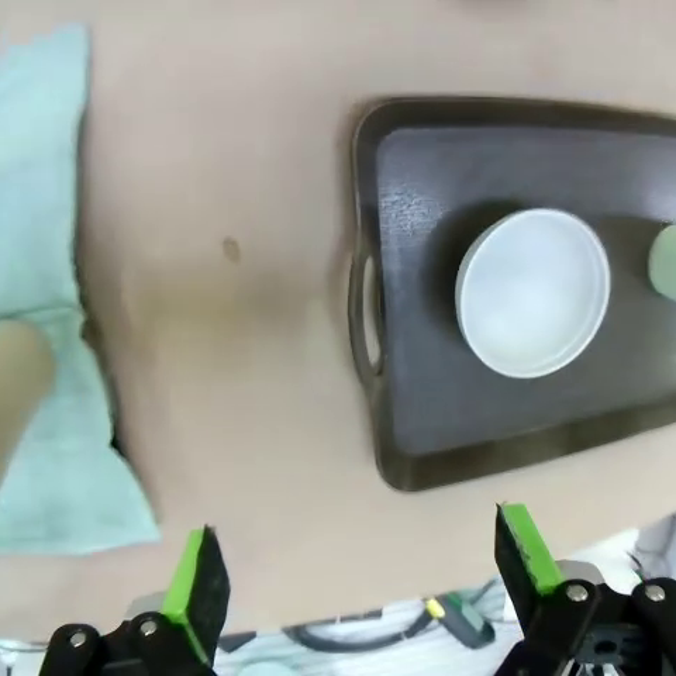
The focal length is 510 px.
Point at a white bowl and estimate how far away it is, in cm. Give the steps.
Pixel: (534, 275)
Edges: (532, 210), (532, 376)
Apparent span = 376 - 210 = 166 px
Actual span ≈ 11.4 cm
Depth = focal length × actual span / apparent span = 510 × 11.4 / 166 = 35.0 cm
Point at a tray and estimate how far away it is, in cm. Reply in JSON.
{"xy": [440, 165], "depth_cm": 33.8}
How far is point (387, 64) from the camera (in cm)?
30.9
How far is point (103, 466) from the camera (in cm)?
32.8
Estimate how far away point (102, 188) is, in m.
0.283
